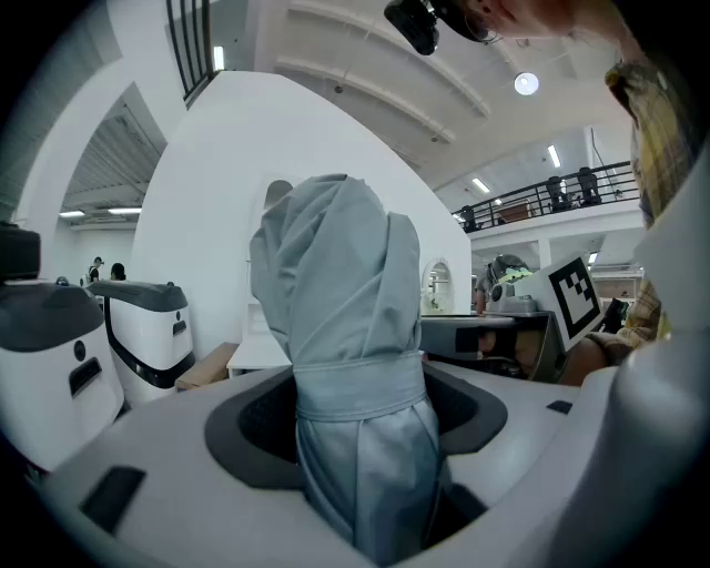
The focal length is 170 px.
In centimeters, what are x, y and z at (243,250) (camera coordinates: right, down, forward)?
(-84.7, -24.5, 111.2)

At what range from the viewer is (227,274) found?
106.4 cm

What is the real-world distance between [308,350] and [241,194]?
60.02 inches

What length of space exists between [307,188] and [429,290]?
192.4 cm

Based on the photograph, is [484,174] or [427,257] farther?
[484,174]

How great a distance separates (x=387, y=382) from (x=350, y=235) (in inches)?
3.12

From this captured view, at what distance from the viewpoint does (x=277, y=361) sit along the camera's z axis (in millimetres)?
711

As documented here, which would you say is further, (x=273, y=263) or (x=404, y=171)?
(x=404, y=171)

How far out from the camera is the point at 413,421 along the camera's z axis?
72 millimetres

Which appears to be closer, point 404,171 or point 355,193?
point 355,193

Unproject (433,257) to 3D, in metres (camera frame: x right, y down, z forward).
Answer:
(0.926, -0.297, 1.894)

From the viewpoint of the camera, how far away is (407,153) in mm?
3736

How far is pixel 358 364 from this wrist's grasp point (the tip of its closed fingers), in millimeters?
35

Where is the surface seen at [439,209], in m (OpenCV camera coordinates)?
(1.137, -0.999, 2.028)

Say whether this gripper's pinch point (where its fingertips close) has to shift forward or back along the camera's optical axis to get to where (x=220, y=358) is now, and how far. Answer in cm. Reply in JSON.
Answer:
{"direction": "forward", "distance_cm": 62.4}

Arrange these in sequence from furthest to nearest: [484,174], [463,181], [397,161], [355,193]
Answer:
[463,181] → [484,174] → [397,161] → [355,193]

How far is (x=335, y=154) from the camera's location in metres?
1.39

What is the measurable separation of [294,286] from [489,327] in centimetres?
13.7

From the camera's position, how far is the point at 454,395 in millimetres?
66

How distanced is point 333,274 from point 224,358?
3.519ft

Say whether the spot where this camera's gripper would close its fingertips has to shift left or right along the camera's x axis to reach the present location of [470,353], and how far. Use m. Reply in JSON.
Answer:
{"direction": "right", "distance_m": 0.079}

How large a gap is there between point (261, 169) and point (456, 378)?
1.68m

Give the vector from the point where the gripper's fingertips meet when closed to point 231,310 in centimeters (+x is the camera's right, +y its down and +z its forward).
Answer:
(-93.2, 15.1, 95.7)

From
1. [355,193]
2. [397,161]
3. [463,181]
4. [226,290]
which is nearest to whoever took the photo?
[355,193]

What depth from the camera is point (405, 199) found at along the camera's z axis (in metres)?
1.75

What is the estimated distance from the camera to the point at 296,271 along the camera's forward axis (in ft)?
0.29

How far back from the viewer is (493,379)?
0.06 m
